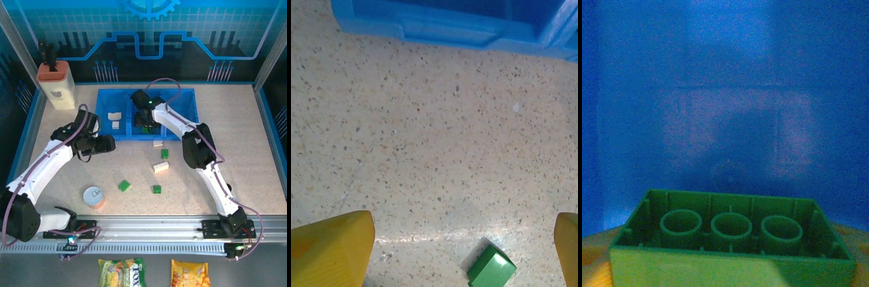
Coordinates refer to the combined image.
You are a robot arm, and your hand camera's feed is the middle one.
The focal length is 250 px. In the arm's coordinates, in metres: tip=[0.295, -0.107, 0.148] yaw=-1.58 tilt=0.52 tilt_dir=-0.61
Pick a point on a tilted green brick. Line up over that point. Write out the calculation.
Tilted green brick: at (490, 268)
Going straight down, the gripper lands at: (417, 164)
Gap right in the image ≈ 0.067 m
Gap up in the image ≈ -0.101 m
Image right, in the arm's axes = (cos(yaw), sin(yaw)) = (cos(-1.58), sin(-1.58)) = (-0.009, -1.000)
Image up, in the arm's axes = (-sin(yaw), cos(yaw)) = (1.000, -0.009)
Move = gap right × image right + gap up × image up = 0.067 × (-0.009, -1.000) + (-0.101) × (1.000, -0.009) = (-0.102, -0.066) m
Target = tip + move = (0.295, -0.107) + (-0.102, -0.066) = (0.193, -0.173) m
Length of the move = √((-0.102)² + (-0.066)²) = 0.121 m
Lined up already (within 0.02 m)? 0.121 ≥ 0.02, so no
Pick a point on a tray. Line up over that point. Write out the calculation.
Tray: at (448, 14)
Going straight down, the gripper lands at: (417, 164)
Gap right in the image ≈ 0.014 m
Gap up in the image ≈ 0.112 m
Image right, in the arm's axes = (cos(yaw), sin(yaw)) = (cos(-1.58), sin(-1.58)) = (-0.009, -1.000)
Image up, in the arm's axes = (-sin(yaw), cos(yaw)) = (1.000, -0.009)
Move = gap right × image right + gap up × image up = 0.014 × (-0.009, -1.000) + 0.112 × (1.000, -0.009) = (0.112, -0.015) m
Target = tip + move = (0.295, -0.107) + (0.112, -0.015) = (0.407, -0.122) m
Length of the move = √(0.112² + (-0.015)²) = 0.113 m
Lined up already (within 0.02 m)? 0.113 ≥ 0.02, so no
